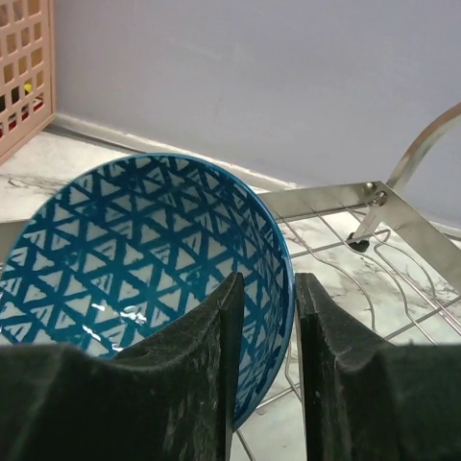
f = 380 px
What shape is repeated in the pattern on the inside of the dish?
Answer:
Triangles
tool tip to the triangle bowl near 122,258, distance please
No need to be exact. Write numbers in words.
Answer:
seven centimetres
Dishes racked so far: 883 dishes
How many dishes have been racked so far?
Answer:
883 dishes
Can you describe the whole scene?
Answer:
A black gripper is at the rim of a blue patterned bowl, which is tilted on its side at a silver metal wire rack. The rack stands on a pale marble-look surface in front of a plain greyish wall. Part of a peach-coloured plastic basket with a grid of holes shows at the upper left.
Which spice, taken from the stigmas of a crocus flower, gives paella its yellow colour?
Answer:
Saffron
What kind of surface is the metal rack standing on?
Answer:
The rack stands on a white surface with grey, marble-like veining.
